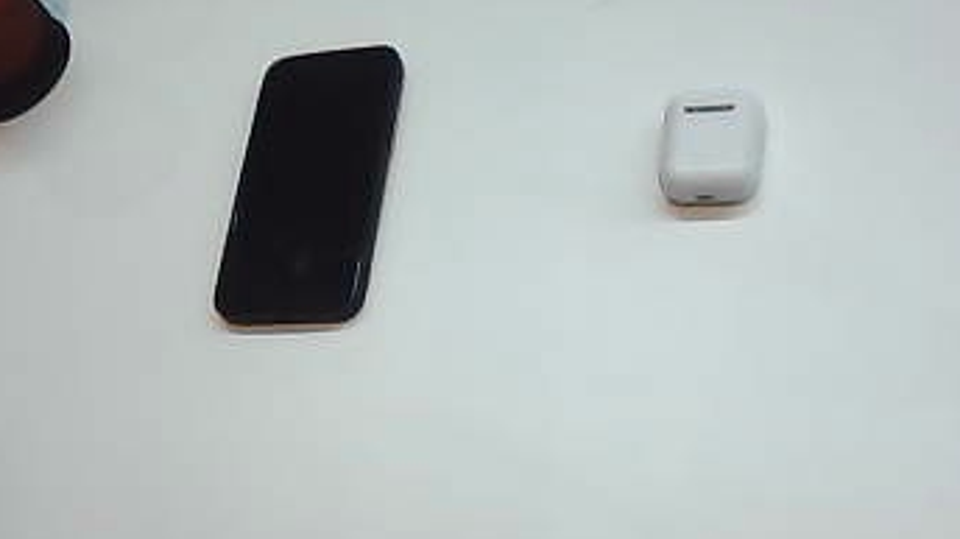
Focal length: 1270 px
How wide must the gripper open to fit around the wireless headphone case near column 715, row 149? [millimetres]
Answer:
46 mm
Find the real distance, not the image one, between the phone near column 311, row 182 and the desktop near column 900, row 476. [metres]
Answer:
0.312 m
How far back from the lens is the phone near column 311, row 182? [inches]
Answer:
25.7 in
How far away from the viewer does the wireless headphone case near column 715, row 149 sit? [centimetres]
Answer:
57.0 cm
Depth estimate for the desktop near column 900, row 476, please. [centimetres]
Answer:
48.8 cm
